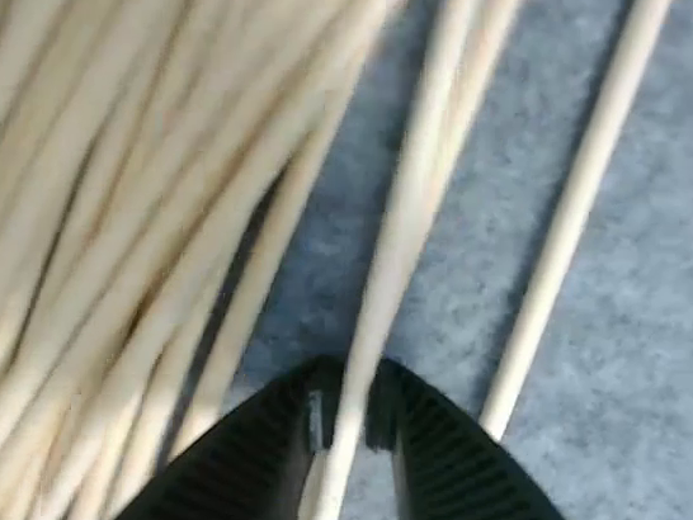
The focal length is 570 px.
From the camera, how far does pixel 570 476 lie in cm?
14.8

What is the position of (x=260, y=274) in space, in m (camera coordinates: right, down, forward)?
(-0.019, 0.003, 0.131)

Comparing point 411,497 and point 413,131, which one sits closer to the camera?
point 411,497

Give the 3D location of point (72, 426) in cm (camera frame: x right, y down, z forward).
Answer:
(-6.1, 3.7, 13.0)

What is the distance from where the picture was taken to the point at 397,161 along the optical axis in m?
0.126

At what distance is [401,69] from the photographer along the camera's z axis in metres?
0.123

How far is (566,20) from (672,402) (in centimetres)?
9.6

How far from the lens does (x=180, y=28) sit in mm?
117

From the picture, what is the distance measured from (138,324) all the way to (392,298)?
0.058 metres

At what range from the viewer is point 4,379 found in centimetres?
12.4

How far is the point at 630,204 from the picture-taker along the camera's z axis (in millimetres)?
128

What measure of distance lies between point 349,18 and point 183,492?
9.1cm

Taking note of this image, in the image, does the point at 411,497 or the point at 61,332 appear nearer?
the point at 411,497

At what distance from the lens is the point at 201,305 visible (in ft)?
0.439

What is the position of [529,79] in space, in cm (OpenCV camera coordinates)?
(4.0, -3.9, 12.3)

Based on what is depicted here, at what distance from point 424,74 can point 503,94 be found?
1.8 cm

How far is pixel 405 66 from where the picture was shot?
4.84 inches

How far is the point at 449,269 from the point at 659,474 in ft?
0.265

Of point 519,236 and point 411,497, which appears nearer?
point 411,497

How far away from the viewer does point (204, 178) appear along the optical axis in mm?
123

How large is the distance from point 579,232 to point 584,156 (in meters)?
0.017
